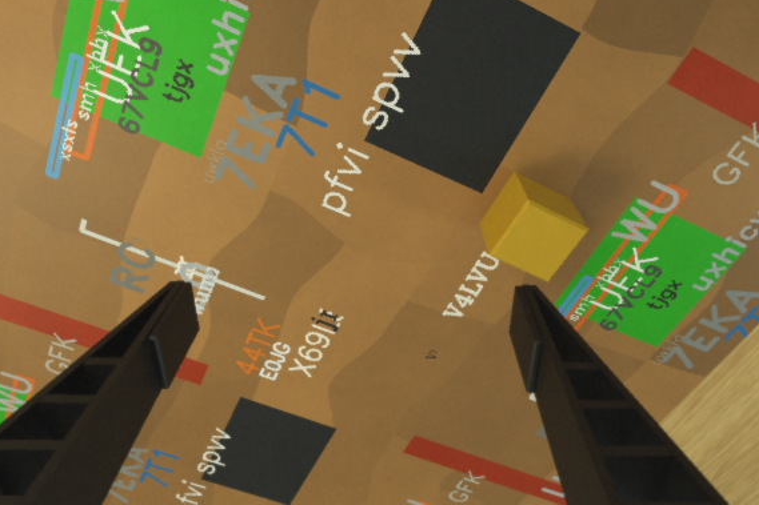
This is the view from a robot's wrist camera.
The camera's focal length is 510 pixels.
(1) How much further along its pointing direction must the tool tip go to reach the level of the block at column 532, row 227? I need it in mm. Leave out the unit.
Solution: 99
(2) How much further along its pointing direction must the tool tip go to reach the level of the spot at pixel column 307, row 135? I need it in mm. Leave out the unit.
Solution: 133
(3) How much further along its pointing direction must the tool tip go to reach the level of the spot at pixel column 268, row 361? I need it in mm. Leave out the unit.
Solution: 135
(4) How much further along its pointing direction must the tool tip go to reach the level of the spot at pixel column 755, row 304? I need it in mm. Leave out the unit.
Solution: 133
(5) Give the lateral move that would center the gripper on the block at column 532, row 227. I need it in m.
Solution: 0.073 right
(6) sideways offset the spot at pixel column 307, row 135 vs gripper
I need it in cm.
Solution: 3.3 left
